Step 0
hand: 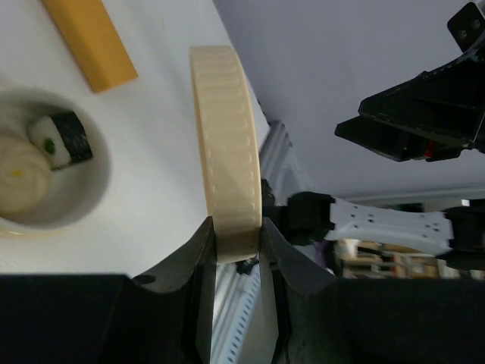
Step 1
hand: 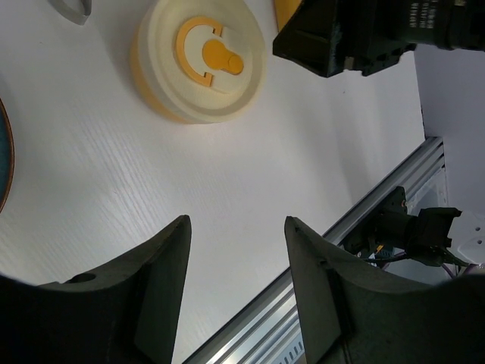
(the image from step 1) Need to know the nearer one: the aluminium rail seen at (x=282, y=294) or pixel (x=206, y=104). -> Pixel (x=206, y=104)
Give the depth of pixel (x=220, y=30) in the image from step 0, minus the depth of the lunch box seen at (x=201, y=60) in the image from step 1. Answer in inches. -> 12.3 inches
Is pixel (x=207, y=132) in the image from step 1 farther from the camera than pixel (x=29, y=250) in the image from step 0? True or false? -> True
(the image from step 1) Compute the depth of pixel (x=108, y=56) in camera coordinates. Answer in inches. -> 10.4 inches
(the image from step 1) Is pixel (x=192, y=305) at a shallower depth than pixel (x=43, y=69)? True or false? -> False
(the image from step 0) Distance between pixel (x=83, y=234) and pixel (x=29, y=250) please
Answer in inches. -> 1.9 inches
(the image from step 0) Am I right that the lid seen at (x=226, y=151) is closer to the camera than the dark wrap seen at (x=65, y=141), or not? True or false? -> True
